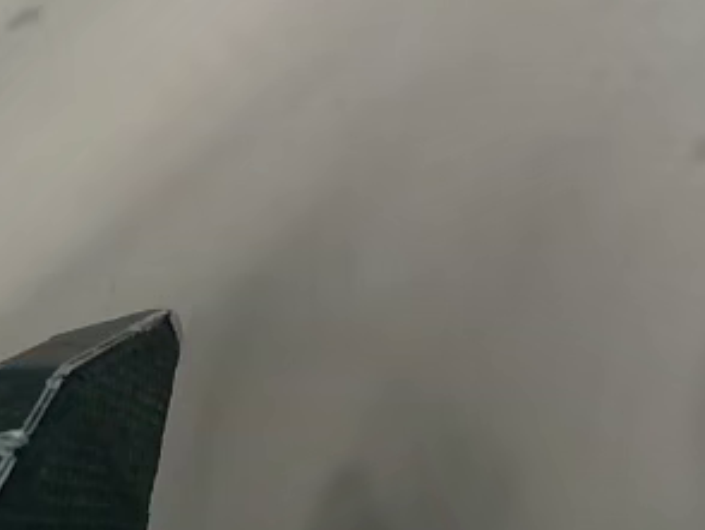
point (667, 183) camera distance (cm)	14.6
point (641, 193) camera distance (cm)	14.6
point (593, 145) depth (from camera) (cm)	15.5
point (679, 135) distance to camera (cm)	15.3
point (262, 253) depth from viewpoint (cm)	15.3
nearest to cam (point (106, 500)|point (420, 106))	point (106, 500)
